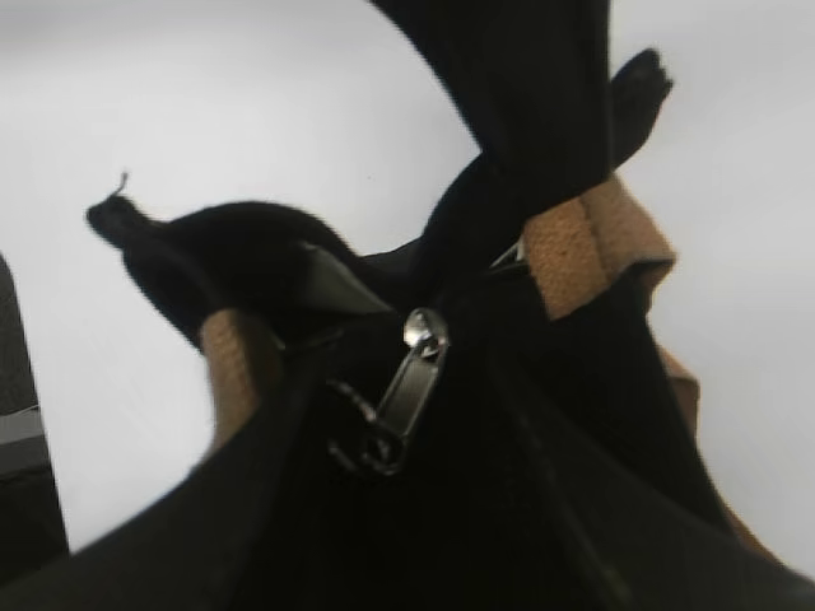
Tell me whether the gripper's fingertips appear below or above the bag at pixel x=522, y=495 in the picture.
above

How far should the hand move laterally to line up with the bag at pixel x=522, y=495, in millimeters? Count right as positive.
+16

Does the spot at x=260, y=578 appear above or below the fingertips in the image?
below

